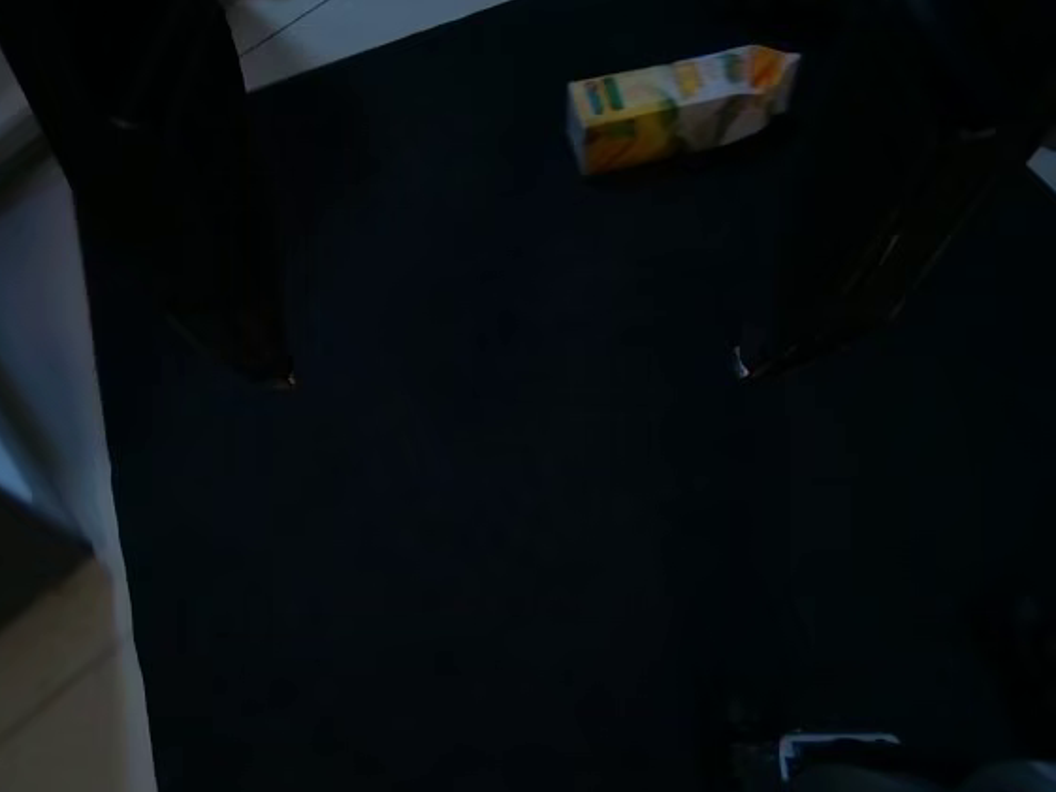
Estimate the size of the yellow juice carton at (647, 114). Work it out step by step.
Real span ≈ 21.5 cm
Endpoints: (568, 131), (791, 84)
Span in pixels = √((791 - 568)² + (131 - 84)²) = 228 px
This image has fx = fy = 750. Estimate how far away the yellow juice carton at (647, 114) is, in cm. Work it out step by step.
Depth = focal length × real span / span in pixels = 750 × 21.5 / 228 = 70.7 cm
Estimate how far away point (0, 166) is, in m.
0.90
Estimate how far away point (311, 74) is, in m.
0.99
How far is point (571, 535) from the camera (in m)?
0.67
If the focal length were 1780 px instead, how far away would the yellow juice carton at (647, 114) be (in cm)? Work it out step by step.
Depth = focal length × real span / span in pixels = 1780 × 21.5 / 228 = 167.9 cm
